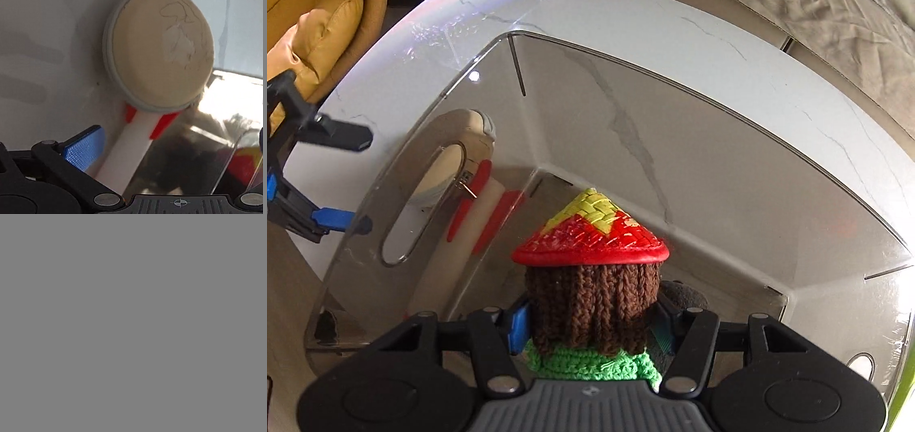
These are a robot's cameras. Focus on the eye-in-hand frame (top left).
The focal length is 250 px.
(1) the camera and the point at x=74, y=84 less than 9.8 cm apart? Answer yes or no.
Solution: no
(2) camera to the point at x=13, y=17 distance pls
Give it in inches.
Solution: 4.7 in
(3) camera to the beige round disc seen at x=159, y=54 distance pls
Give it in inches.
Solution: 6.1 in
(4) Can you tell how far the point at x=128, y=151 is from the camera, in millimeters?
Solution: 224 mm
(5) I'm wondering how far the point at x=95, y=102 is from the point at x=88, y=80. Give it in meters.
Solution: 0.019 m
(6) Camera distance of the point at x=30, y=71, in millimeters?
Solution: 138 mm
